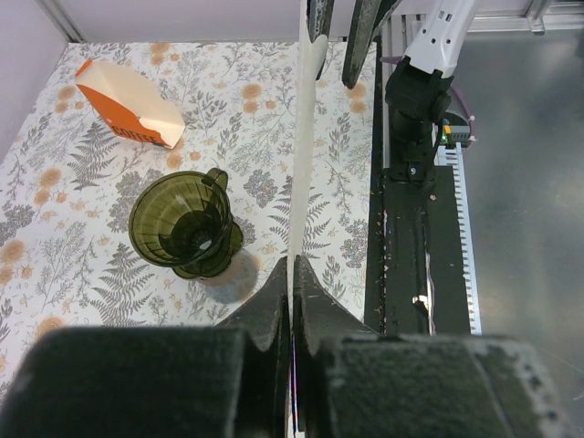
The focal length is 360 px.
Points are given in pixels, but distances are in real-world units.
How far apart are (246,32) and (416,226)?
1.928 ft

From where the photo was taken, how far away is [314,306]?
9.3cm

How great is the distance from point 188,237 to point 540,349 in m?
0.468

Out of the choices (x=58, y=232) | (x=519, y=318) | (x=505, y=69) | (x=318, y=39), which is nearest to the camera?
(x=318, y=39)

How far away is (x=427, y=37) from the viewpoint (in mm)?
455

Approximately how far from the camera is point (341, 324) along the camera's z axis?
0.267 ft

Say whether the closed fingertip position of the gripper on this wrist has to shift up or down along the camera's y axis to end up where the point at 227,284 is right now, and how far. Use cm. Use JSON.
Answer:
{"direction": "down", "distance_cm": 7.7}

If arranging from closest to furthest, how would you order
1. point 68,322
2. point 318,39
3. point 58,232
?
point 318,39
point 68,322
point 58,232

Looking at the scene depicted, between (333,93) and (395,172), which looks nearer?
(395,172)

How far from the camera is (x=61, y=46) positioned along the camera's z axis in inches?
32.32

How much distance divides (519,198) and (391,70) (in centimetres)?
33.3

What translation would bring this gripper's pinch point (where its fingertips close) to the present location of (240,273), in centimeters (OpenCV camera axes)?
(-8.4, 6.1, 39.2)

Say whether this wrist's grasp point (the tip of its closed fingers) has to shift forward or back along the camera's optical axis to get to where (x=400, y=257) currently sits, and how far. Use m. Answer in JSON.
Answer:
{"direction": "forward", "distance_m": 0.378}

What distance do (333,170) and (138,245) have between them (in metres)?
0.352

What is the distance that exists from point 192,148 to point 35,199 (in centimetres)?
29.9

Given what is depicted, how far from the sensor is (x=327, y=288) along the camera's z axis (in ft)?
1.713

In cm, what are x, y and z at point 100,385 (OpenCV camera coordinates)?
(-1.7, 1.4, 3.1)

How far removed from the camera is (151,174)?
64.0 centimetres

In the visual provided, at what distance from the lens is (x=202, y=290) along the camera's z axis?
0.539 meters

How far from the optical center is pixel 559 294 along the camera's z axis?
484 millimetres

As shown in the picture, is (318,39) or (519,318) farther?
(519,318)

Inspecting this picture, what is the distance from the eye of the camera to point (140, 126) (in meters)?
0.619

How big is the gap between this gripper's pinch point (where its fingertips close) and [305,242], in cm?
40.8

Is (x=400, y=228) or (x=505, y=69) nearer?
(x=400, y=228)

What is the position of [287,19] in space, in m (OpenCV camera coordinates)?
(-0.021, -0.434, 0.769)

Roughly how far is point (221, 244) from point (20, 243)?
1.472ft

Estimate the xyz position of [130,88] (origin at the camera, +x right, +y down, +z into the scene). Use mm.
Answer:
(-285, -226, 608)
